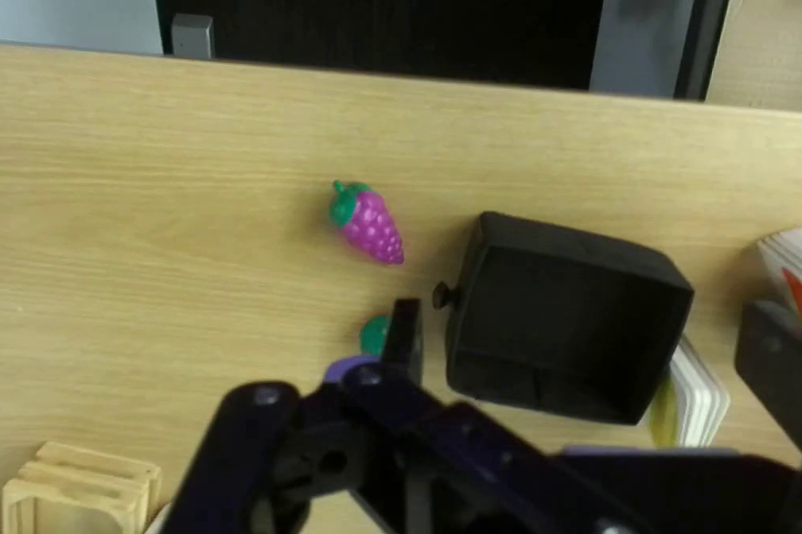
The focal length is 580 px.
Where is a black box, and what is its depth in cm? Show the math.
Position in the image: (582, 247)
Endpoints: (450, 298), (675, 345)
Size in the image = √((675 - 450)² + (345 - 298)²) = 230 px
Actual size ≈ 18.2 cm
Depth = focal length · actual size / size in the image = 580 · 18.2 / 230 = 45.9 cm
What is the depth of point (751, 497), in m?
0.086
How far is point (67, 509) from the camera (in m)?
0.576
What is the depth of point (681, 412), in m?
0.451
